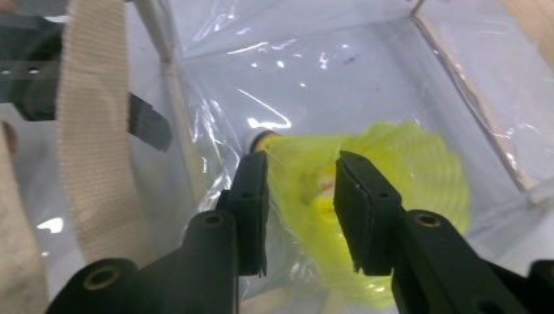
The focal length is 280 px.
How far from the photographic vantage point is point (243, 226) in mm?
76

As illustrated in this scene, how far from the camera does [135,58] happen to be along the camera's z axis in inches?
9.50

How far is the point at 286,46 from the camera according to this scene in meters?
0.254

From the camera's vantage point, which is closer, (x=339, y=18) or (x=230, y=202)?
(x=230, y=202)

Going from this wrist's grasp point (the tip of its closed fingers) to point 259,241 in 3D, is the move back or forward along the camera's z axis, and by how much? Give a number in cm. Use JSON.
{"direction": "back", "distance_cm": 3.5}

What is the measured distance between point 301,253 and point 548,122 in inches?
9.54

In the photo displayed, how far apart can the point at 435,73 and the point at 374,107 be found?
0.071m

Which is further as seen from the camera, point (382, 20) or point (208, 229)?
point (382, 20)

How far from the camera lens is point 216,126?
22.3cm

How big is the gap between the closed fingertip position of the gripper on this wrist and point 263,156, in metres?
0.017

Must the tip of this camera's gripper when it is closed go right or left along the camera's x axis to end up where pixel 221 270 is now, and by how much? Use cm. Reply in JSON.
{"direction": "left", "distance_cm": 2.0}

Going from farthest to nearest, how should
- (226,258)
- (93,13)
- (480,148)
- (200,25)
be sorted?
(200,25), (480,148), (93,13), (226,258)

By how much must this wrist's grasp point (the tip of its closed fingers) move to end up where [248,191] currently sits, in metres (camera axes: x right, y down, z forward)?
(-0.017, 0.001, -0.033)

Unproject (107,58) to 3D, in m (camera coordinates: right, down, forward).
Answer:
(-0.056, -0.033, 0.094)

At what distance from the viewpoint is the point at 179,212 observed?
0.201 m

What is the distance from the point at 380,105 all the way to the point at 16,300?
242 millimetres

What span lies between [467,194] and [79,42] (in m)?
0.253

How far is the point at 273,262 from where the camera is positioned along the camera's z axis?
0.624 feet

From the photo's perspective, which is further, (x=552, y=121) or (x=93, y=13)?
(x=552, y=121)

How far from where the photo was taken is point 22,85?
12.4 centimetres

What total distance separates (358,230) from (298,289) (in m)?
0.117

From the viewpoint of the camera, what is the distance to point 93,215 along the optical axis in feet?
0.311

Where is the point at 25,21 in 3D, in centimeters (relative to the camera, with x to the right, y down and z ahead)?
(-11.0, -5.9, 12.3)

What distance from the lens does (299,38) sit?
0.847 ft

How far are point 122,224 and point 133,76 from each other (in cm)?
17.3

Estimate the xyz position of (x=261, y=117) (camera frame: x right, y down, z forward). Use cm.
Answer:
(-1.1, -3.3, 23.0)

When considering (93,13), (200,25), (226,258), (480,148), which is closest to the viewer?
(226,258)
